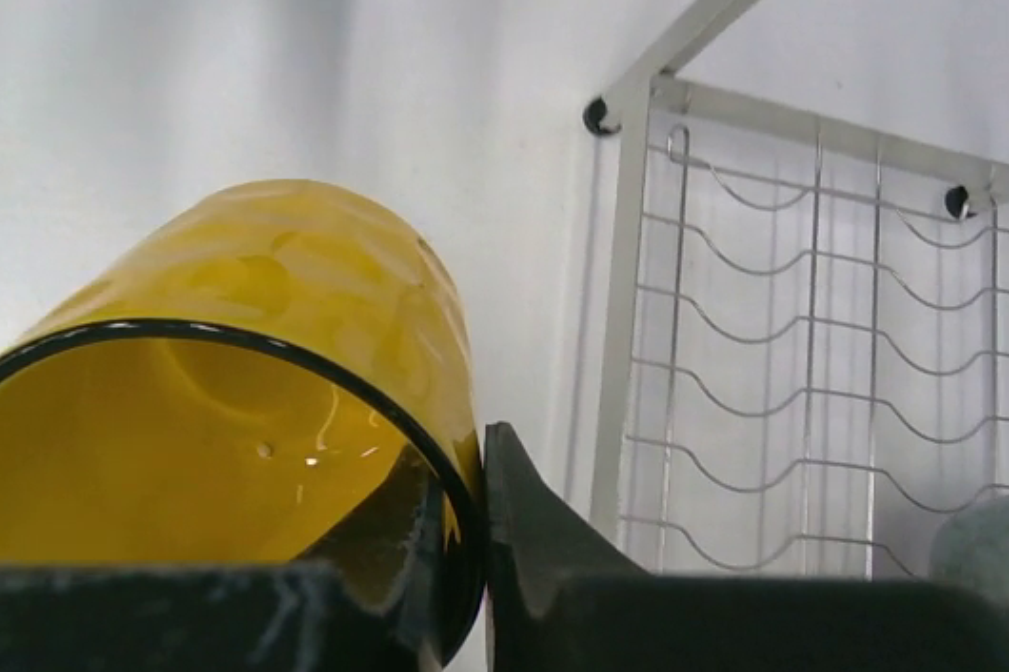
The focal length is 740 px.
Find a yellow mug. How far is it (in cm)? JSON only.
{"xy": [212, 402], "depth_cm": 17.9}
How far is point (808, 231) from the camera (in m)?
0.460
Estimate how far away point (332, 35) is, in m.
0.403
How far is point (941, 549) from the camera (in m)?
0.375
